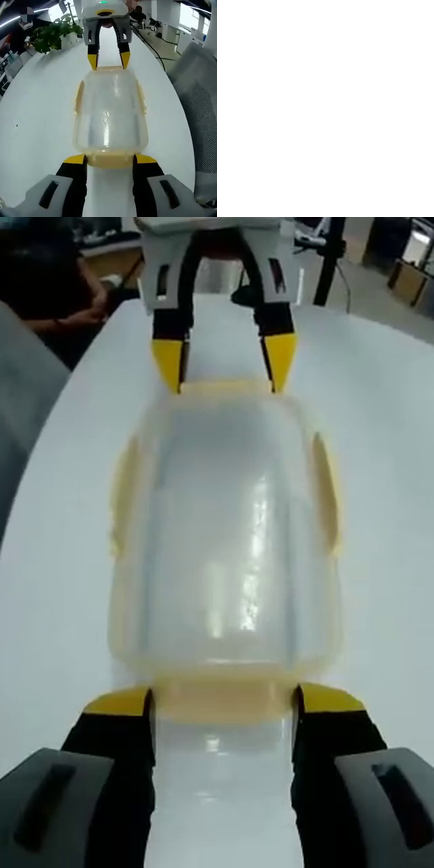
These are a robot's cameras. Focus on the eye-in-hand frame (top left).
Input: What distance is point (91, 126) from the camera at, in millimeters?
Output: 199 millimeters from the camera.
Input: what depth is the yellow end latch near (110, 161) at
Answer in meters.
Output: Close to 0.107 meters.
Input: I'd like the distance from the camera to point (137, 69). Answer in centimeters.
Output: The camera is 31.6 centimeters from point (137, 69).
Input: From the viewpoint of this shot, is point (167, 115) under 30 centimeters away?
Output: yes
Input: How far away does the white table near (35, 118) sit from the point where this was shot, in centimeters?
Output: Estimated at 26.4 centimeters.
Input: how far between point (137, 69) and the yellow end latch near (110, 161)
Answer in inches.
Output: It's about 12.2 inches.
